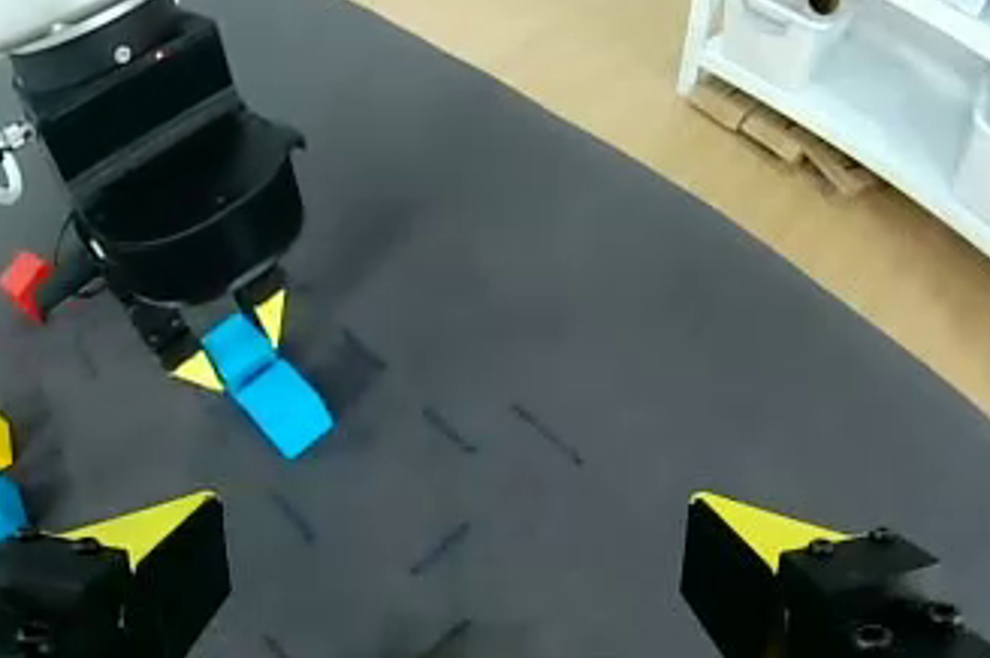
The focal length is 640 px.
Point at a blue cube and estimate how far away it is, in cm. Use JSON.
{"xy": [282, 399], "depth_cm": 28.2}
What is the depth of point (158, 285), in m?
0.173
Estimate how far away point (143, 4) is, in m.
0.165
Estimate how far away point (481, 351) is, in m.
0.328
